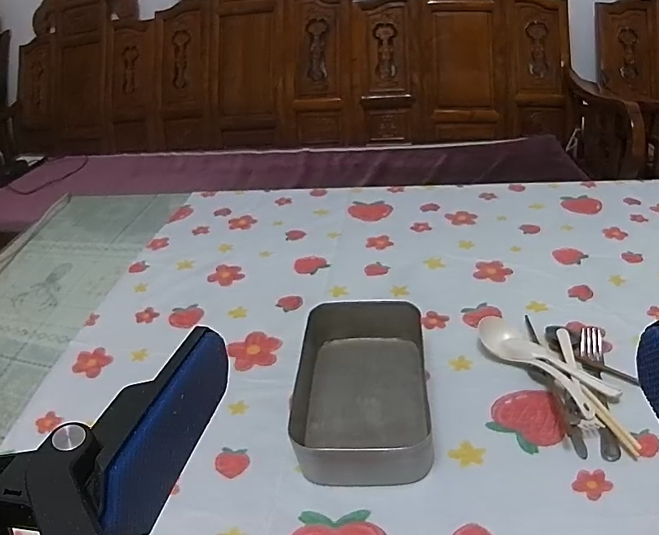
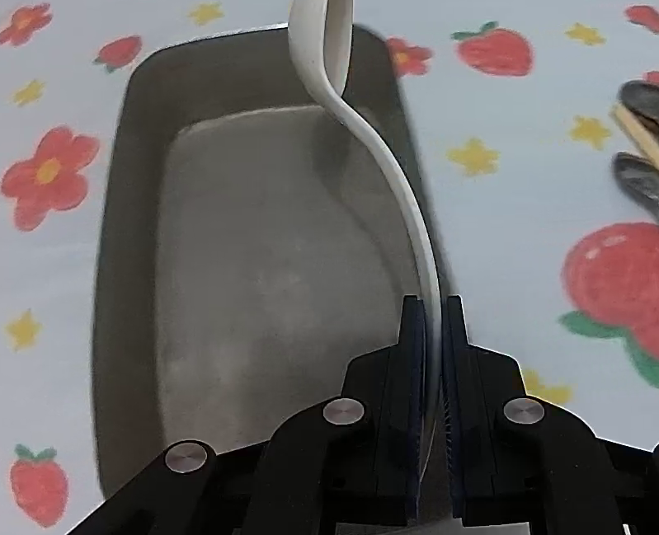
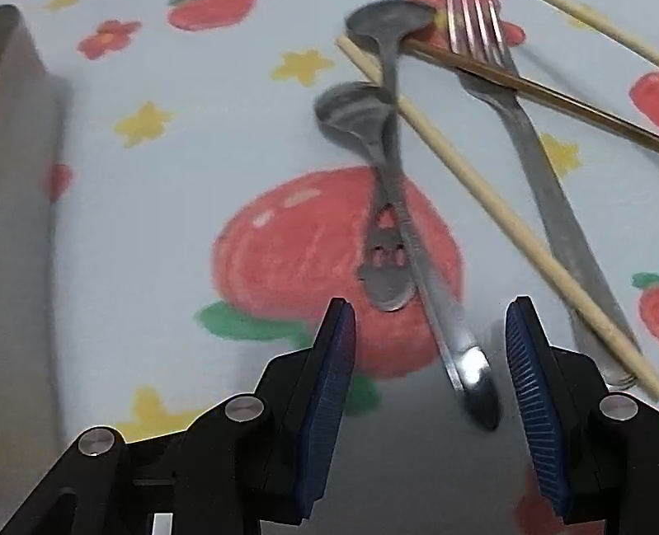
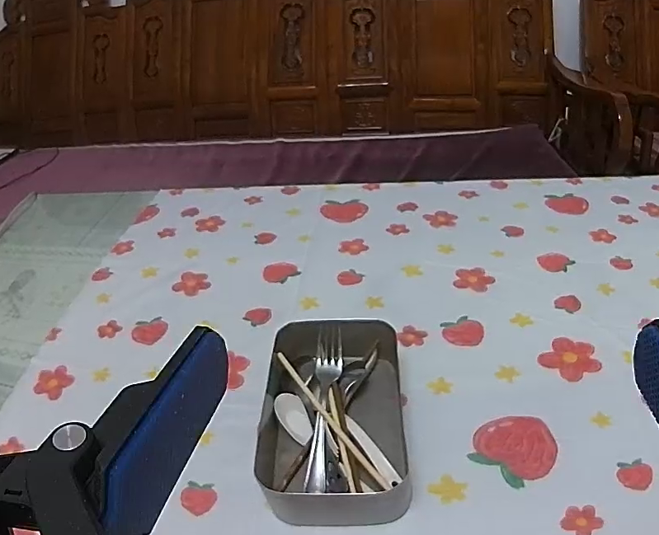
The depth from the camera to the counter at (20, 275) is 74.3 cm.
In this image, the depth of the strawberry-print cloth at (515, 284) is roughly 63.5 cm.
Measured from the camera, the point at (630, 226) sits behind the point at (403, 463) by 28.7 cm.
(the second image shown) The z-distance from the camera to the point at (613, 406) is 18.4 cm.
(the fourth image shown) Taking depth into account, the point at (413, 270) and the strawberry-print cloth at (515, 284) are 14.0 cm apart.
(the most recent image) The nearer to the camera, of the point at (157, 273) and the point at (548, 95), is the point at (157, 273).
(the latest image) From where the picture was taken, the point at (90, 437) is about 8.0 cm away.
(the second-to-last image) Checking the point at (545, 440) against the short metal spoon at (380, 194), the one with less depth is the point at (545, 440).
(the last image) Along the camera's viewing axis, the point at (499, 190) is 86.4 cm out.
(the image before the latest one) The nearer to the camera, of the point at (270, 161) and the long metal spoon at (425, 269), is the long metal spoon at (425, 269).
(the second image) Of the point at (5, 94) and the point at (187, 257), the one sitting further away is the point at (5, 94).
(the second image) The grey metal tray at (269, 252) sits 22.5 cm from the camera.
